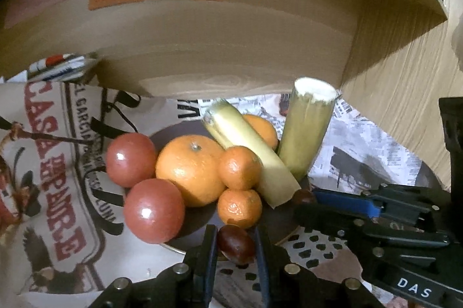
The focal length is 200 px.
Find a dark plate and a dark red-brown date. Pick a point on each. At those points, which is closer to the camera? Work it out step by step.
Dark plate: pixel (279, 221), depth ≈ 17.4 cm
Dark red-brown date: pixel (236, 243), depth ≈ 11.3 cm
Comparison: 11.3 < 17.4
Closer to the camera: dark red-brown date
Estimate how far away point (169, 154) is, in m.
0.153
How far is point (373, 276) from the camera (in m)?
0.072
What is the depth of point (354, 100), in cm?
38.1
